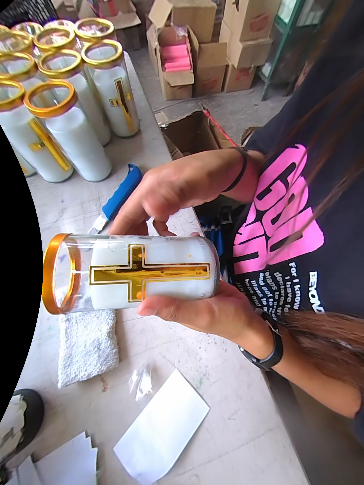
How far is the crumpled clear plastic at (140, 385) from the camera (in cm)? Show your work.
Opposite edges: (139, 368), (141, 399)
Actual span: about 4.1 cm
Apparent span = sqrt((141 - 139)^2 + (399 - 368)^2) = 31 px
Focal length: about 170 px
Depth = focal length * actual span / apparent span = 170 * 4.1 / 31 = 22.5 cm
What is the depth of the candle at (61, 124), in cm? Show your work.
Opposite edges: (37, 84), (109, 175)
Actual span: about 20.2 cm
Apparent span = sqrt((109 - 37)^2 + (175 - 84)^2) = 116 px
Depth = focal length * actual span / apparent span = 170 * 20.2 / 116 = 29.6 cm
